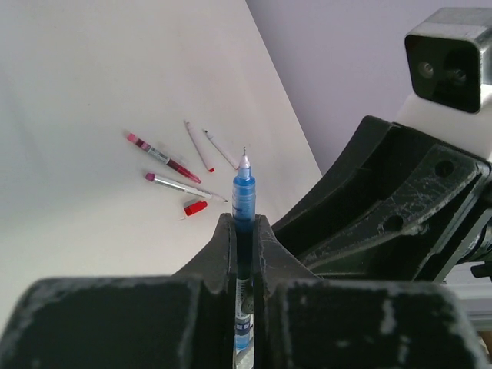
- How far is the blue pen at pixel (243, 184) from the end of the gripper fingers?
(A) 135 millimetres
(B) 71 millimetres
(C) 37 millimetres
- (C)
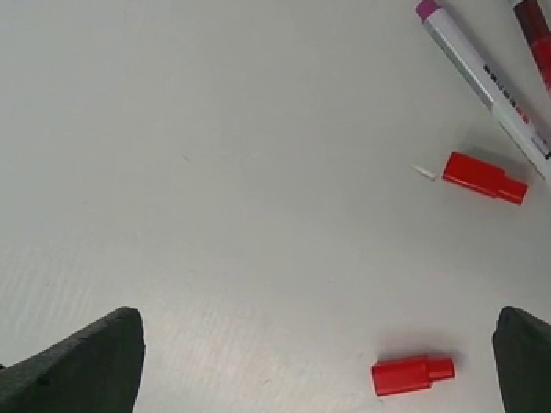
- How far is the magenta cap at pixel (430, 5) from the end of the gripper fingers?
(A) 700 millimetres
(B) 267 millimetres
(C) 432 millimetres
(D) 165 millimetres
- (D)
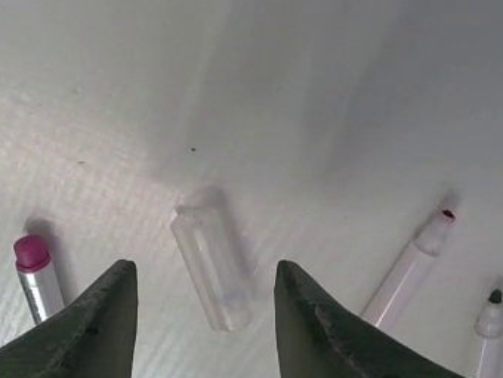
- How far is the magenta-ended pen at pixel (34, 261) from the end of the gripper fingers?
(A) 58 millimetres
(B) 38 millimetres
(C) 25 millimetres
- (A)
